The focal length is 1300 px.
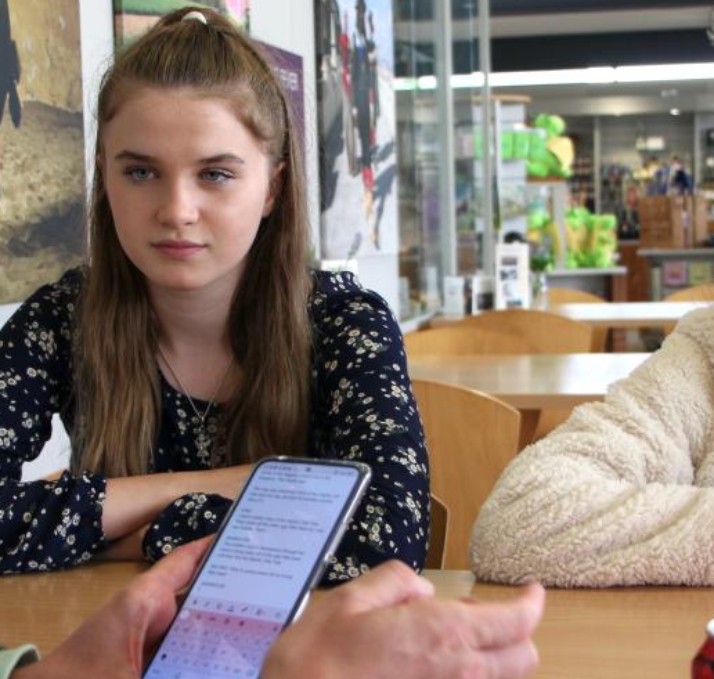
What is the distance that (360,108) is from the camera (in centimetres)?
456

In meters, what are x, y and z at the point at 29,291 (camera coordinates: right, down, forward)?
(-0.54, -0.08, 2.15)

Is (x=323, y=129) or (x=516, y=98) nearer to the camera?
(x=323, y=129)

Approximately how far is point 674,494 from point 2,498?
0.78 metres

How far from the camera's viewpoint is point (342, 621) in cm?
72

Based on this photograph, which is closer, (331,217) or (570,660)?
(570,660)

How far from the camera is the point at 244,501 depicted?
0.97m

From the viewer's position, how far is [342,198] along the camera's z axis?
4.29 meters

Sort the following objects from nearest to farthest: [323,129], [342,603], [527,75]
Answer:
[342,603] → [323,129] → [527,75]

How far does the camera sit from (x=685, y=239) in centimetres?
1416

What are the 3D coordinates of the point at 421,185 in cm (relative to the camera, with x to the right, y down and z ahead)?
(29, -69, 583)

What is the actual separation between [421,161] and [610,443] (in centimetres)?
433

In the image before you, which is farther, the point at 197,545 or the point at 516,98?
the point at 516,98

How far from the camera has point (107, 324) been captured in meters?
1.81

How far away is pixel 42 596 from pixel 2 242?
2.76 feet

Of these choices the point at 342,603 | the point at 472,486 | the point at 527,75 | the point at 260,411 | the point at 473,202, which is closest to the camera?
the point at 342,603

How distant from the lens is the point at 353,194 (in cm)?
443

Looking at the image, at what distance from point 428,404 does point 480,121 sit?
5.13 meters

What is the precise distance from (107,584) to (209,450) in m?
0.44

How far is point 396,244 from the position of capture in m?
5.16

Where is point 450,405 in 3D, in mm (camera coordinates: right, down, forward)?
(177, 126, 2453)

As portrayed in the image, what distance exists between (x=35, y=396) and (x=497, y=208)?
6.05m

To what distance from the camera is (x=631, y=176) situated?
60.0ft
